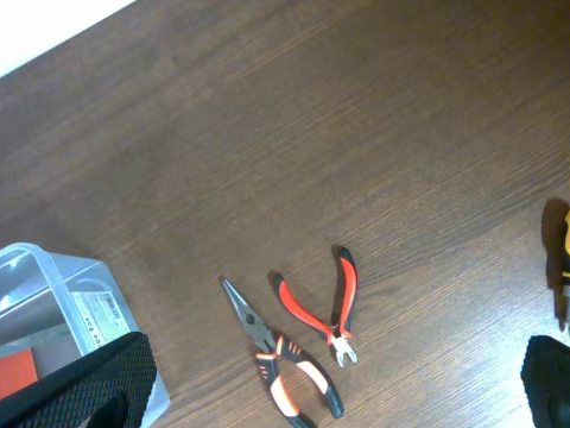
<question>Please tell me the depth of the sticker as seen from the camera.
A. 55.2 cm
B. 32.0 cm</question>
<answer>B</answer>
<question>Please tell me the depth of the container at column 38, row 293 as seen from the camera.
A. 72.9 cm
B. 38.1 cm</question>
<answer>B</answer>
<question>Is the tool tip left of the container?
A. No
B. Yes</question>
<answer>A</answer>
<question>Relative to my gripper, is the sticker on the left or the right?
A. right
B. left</question>
<answer>B</answer>
